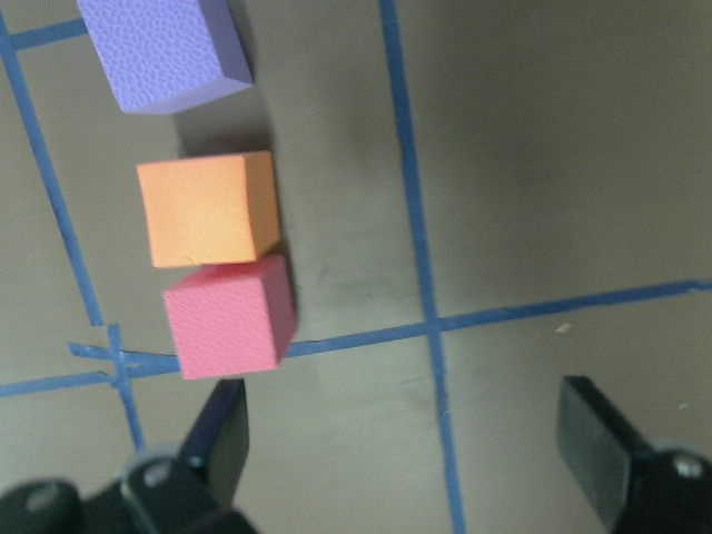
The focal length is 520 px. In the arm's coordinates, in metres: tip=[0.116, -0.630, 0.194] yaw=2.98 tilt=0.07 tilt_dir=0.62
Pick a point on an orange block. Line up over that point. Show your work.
Orange block: at (211, 206)
Where the gripper would land: (403, 247)
Error right in the picture ≈ -0.105 m
Error up in the picture ≈ 0.039 m
Picture right, in the arm's axes = (cos(yaw), sin(yaw)) = (cos(2.98), sin(2.98)) = (-0.987, 0.161)
Picture up, in the arm's axes = (-sin(yaw), cos(yaw)) = (-0.161, -0.987)
Move = error right × picture right + error up × picture up = -0.105 × (-0.987, 0.161) + 0.039 × (-0.161, -0.987) = (0.097, -0.055) m
New position = tip + move = (0.116, -0.630) + (0.097, -0.055) = (0.213, -0.685) m
Distance to move = √(0.097² + (-0.055)²) = 0.112 m
Lined up to begin with (within 0.02 m)? 0.112 ≥ 0.02, so no
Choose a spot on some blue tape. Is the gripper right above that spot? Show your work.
Blue tape: at (398, 83)
Where the gripper would land: (403, 247)
Error right in the picture ≈ -0.003 m
Error up in the picture ≈ 0.104 m
Picture right, in the arm's axes = (cos(yaw), sin(yaw)) = (cos(2.98), sin(2.98)) = (-0.987, 0.161)
Picture up, in the arm's axes = (-sin(yaw), cos(yaw)) = (-0.161, -0.987)
Move = error right × picture right + error up × picture up = -0.003 × (-0.987, 0.161) + 0.104 × (-0.161, -0.987) = (-0.014, -0.103) m
New position = tip + move = (0.116, -0.630) + (-0.014, -0.103) = (0.102, -0.733) m
Distance to move = √((-0.014)² + (-0.103)²) = 0.104 m
Lined up (within 0.02 m)? 0.104 ≥ 0.02, so no
